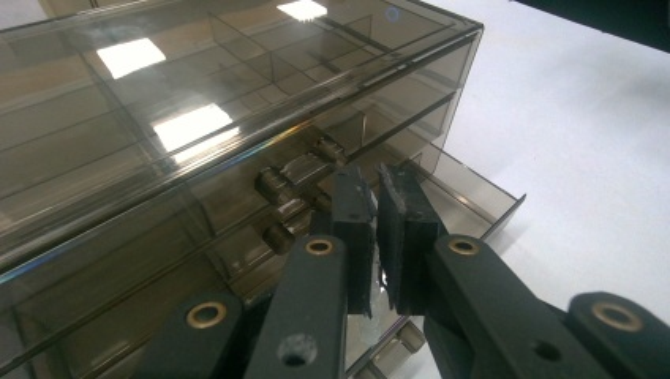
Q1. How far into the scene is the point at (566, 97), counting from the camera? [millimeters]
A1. Approximately 314 millimeters.

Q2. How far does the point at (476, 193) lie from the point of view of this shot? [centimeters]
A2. About 21.2 centimeters.

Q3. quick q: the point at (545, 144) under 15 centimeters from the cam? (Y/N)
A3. N

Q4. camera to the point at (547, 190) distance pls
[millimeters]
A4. Estimated at 236 millimeters.

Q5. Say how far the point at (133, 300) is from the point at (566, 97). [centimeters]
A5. approx 36.6 centimeters

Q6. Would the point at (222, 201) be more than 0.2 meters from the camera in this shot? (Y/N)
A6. N

